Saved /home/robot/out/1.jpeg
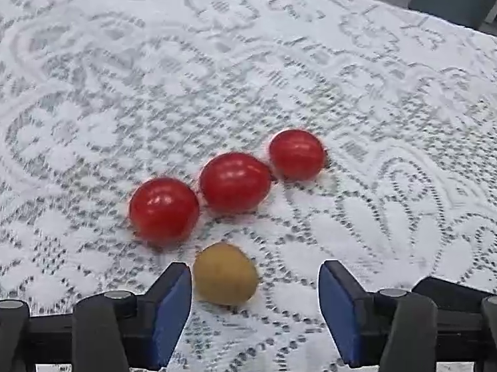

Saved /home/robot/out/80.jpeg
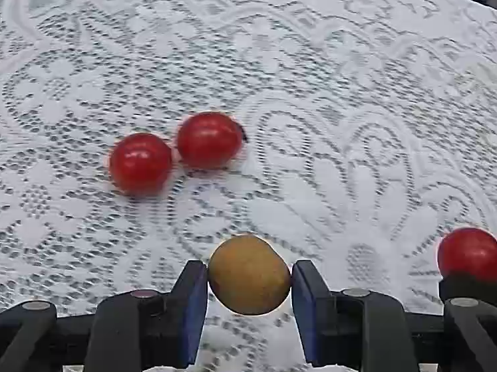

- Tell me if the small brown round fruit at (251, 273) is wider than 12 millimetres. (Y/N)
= Y.
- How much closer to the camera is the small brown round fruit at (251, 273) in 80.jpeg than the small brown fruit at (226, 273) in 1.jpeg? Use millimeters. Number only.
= 56
